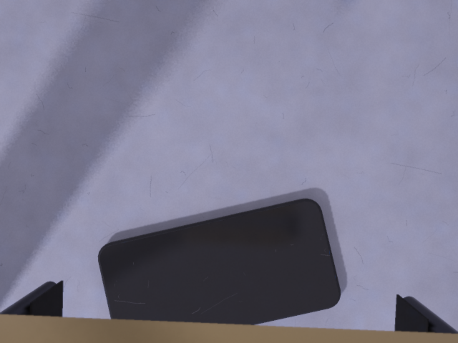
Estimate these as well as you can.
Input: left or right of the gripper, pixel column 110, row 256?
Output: left
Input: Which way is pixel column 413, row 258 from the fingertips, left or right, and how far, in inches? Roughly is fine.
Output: 5 in to the right
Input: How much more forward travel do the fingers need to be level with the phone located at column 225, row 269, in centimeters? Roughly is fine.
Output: 13 cm
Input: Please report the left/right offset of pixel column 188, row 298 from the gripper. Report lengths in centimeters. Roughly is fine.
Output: 3 cm to the left
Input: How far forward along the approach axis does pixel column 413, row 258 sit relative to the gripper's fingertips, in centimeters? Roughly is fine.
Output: 14 cm
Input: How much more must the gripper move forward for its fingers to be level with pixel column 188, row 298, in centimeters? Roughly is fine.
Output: 13 cm
